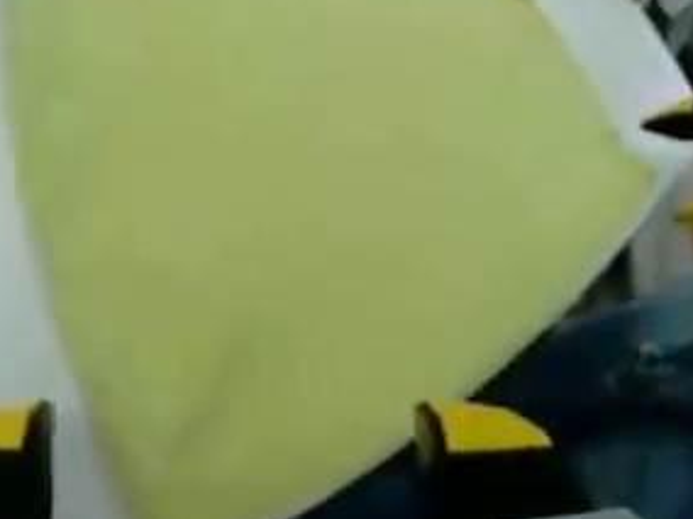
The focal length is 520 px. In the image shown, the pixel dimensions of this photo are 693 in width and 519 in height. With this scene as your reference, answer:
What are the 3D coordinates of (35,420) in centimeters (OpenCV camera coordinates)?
(-5.9, 3.5, 8.6)

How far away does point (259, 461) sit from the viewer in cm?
14.7

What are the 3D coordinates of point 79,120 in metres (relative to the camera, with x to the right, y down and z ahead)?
(-0.085, -0.044, 0.146)

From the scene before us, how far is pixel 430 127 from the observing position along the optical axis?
0.758ft

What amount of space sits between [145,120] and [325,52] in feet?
0.298

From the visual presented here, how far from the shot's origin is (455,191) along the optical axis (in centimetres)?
22.5

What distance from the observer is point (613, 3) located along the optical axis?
0.477 metres

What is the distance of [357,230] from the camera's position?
19.0cm

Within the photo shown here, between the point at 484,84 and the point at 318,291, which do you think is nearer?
the point at 318,291

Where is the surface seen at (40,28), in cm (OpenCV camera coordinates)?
(-10.5, -8.0, 14.4)

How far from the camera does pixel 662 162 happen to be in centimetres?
38.2

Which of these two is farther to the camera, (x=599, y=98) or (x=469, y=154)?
(x=599, y=98)

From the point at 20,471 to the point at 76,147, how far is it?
0.354ft

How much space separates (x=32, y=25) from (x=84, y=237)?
0.267ft

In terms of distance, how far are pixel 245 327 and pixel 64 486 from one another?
72 mm

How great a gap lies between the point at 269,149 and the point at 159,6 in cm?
7.4

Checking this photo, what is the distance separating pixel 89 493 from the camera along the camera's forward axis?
0.119m

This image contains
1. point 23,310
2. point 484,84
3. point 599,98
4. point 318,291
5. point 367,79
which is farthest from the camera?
point 599,98

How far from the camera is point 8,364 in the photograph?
11.7cm

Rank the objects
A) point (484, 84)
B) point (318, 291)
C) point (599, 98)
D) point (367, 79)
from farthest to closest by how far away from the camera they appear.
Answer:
1. point (599, 98)
2. point (484, 84)
3. point (367, 79)
4. point (318, 291)

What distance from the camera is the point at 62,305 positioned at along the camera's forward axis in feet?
0.424

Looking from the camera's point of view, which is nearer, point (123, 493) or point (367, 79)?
point (123, 493)

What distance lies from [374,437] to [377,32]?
181 millimetres
